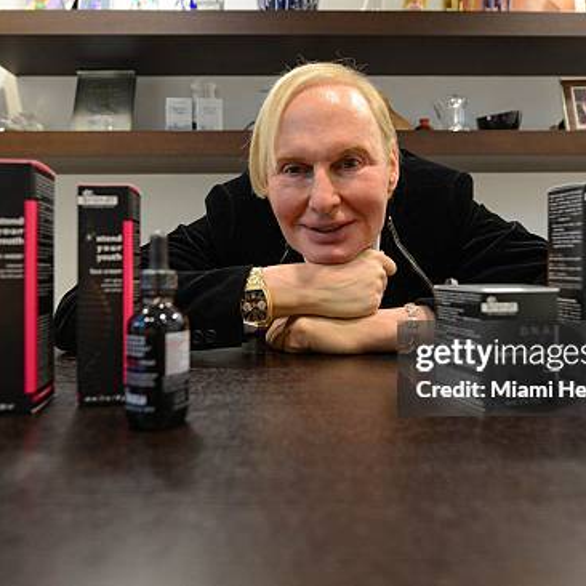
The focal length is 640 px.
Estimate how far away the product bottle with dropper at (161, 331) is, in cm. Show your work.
Endpoints: (157, 233), (157, 430)
Real size ≈ 19.0 cm
Apparent size = 430 - 233 = 197 px
Distance = focal length · real size / apparent size = 640 · 19.0 / 197 = 61.7 cm
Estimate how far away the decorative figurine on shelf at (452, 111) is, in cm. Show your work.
Endpoints: (453, 94), (453, 132)
Real size ≈ 15.4 cm
Apparent size = 132 - 94 = 38 px
Distance = focal length · real size / apparent size = 640 · 15.4 / 38 = 259.4 cm
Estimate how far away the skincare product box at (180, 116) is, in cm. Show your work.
Endpoints: (179, 97), (179, 130)
Real size ≈ 13.5 cm
Apparent size = 130 - 97 = 33 px
Distance = focal length · real size / apparent size = 640 · 13.5 / 33 = 261.8 cm
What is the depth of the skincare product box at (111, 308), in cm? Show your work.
Endpoints: (107, 185), (106, 404)
Real size ≈ 24.1 cm
Apparent size = √((107 - 106)² + (404 - 185)²) = 219 px
Distance = focal length · real size / apparent size = 640 · 24.1 / 219 = 70.4 cm
